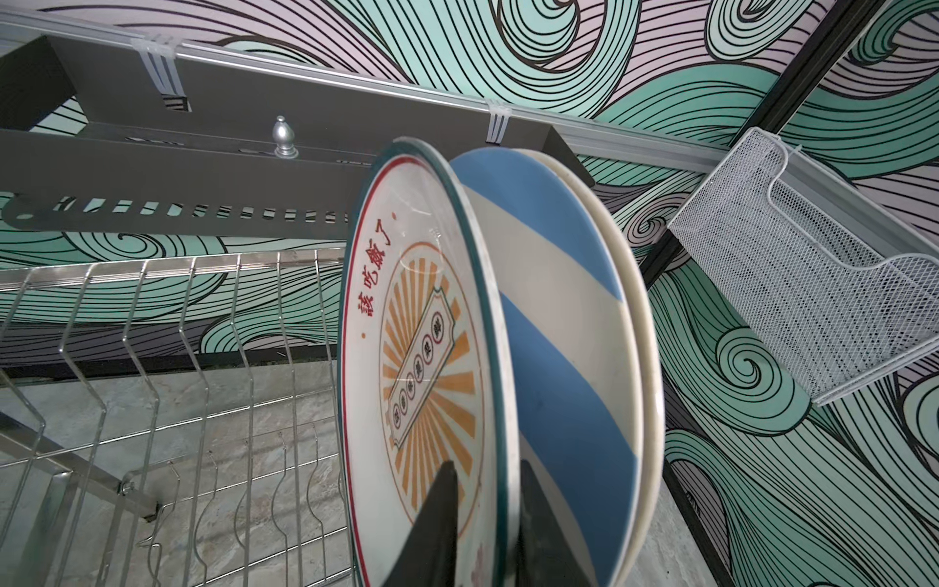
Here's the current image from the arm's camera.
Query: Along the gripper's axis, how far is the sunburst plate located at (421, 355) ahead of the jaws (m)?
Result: 0.062 m.
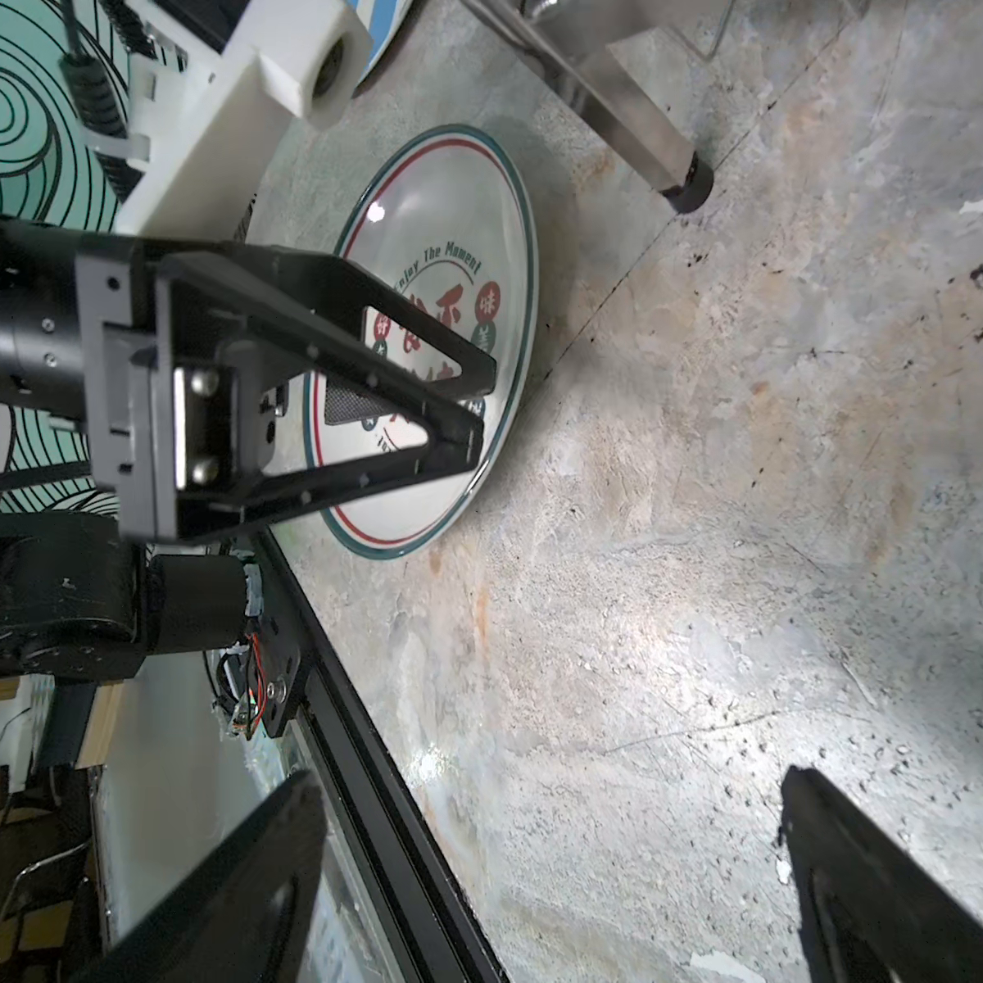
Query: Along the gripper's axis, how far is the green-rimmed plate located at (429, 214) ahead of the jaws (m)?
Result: 0.260 m.
